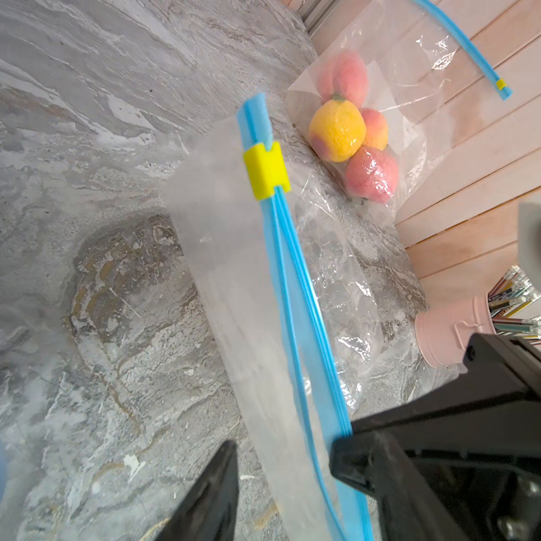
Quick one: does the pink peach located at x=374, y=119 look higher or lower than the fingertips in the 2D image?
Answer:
higher
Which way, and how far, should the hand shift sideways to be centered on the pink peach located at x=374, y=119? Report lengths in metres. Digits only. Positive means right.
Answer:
0.094
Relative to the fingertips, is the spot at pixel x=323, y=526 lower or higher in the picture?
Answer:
lower
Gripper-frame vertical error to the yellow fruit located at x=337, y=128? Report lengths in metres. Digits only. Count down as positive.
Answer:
-0.071
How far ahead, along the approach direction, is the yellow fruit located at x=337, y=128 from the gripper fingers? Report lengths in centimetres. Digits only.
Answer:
36.1
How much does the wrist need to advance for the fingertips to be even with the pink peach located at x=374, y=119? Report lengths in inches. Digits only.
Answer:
16.1
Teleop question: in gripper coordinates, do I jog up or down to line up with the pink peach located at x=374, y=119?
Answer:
up
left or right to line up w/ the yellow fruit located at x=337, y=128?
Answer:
right
